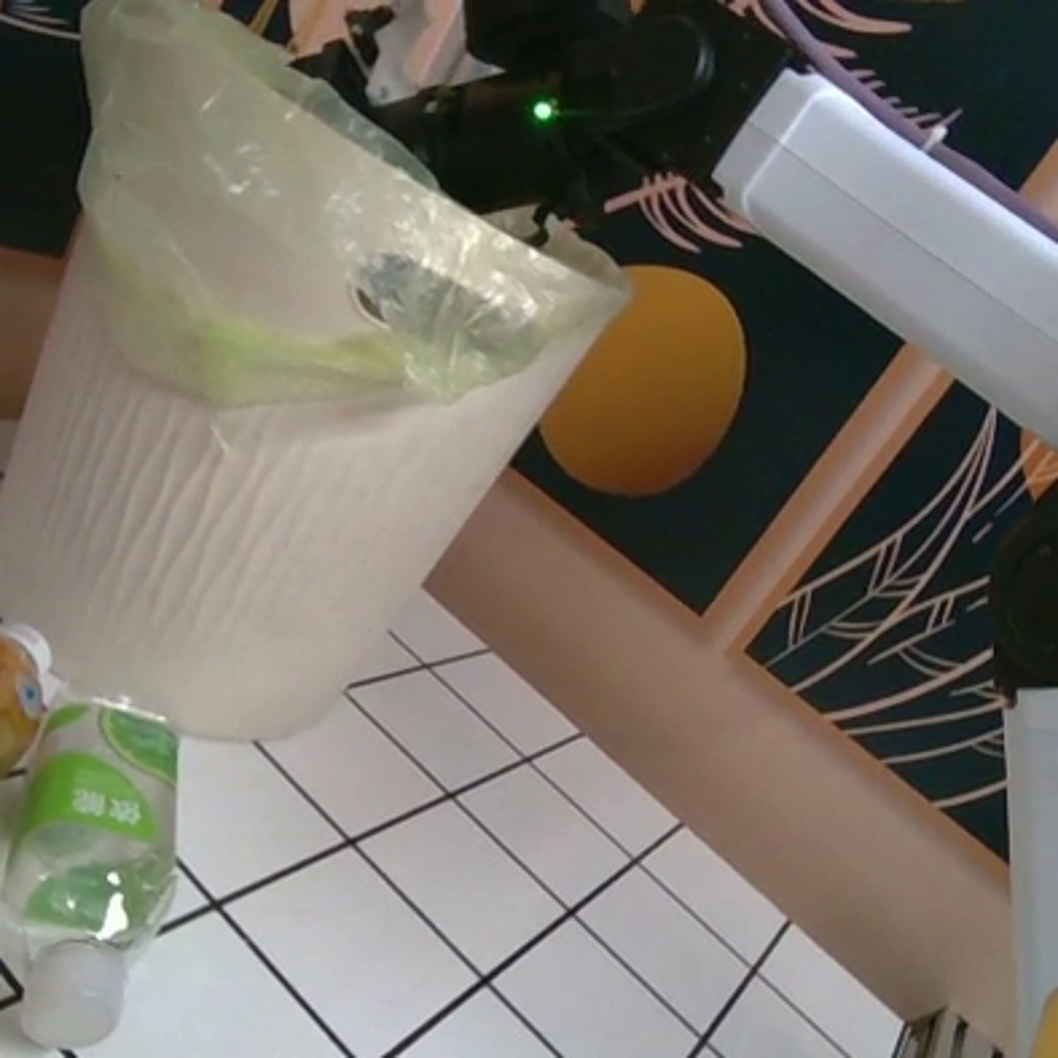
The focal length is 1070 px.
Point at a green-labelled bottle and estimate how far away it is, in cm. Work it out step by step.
Location: (98, 833)
Edge pixels: (5, 860), (174, 892)
Apparent span = √((174 - 5)² + (892 - 860)²) = 172 px
True span ≈ 6.2 cm
Distance from the camera = focal length × true span / apparent span = 1070 × 6.2 / 172 = 38.6 cm
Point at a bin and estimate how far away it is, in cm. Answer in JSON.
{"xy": [232, 541], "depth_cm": 47.1}
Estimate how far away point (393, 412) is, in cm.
44.1
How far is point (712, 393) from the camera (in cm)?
79.8
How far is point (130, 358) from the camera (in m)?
0.449
